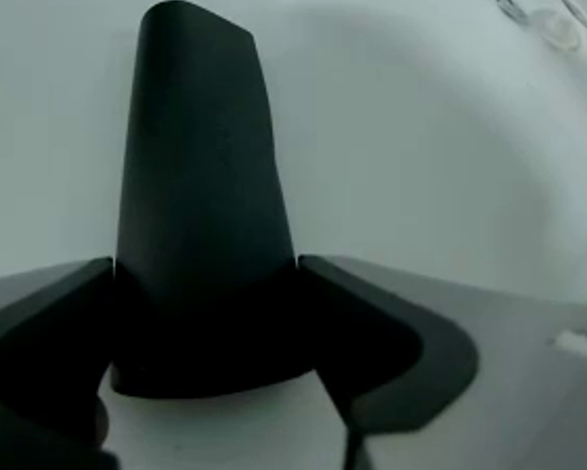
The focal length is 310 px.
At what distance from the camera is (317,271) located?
0.114m

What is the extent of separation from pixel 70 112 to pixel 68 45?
52 millimetres

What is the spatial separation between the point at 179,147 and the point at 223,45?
0.062 metres

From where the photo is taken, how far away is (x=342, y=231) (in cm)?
16.2

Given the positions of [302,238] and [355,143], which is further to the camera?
[355,143]

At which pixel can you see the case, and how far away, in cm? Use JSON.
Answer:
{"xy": [200, 189], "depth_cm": 11.2}

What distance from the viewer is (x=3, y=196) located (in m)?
0.102

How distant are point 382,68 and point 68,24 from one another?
8.88 inches

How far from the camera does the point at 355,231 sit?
164mm

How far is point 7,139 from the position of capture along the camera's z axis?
0.348 ft

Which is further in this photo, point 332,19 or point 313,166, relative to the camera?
point 332,19

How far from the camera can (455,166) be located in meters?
0.207

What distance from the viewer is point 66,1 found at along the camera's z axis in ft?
0.434

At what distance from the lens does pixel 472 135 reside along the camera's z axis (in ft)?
0.742

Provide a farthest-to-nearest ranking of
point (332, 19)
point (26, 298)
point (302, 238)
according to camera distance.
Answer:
point (332, 19), point (302, 238), point (26, 298)

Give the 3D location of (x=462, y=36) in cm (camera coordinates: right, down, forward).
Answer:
(19.1, -18.9, 28.4)

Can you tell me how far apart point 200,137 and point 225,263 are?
0.158 feet

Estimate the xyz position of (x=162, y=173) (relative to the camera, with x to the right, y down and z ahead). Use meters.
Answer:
(-0.048, -0.021, 0.109)
